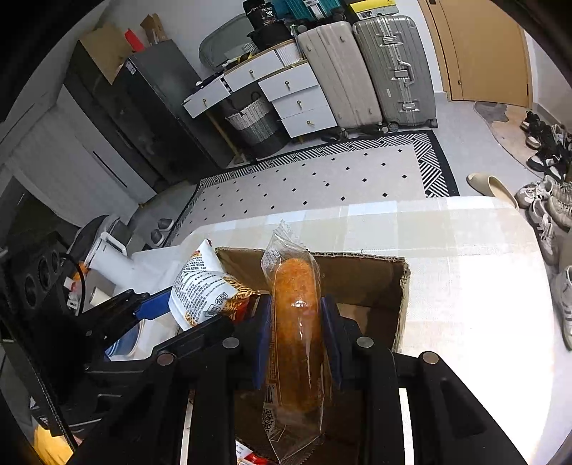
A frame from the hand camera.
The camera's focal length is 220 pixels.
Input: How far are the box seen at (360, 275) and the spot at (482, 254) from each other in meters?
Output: roughly 0.183 meters
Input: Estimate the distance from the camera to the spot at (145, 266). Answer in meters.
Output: roughly 0.786 meters
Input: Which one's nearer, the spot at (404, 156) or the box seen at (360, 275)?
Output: the box seen at (360, 275)
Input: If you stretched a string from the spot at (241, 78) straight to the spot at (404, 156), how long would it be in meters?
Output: roughly 1.212 meters
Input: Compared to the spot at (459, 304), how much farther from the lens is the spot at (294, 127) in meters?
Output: roughly 1.299 meters
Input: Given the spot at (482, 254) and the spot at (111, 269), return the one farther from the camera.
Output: the spot at (111, 269)
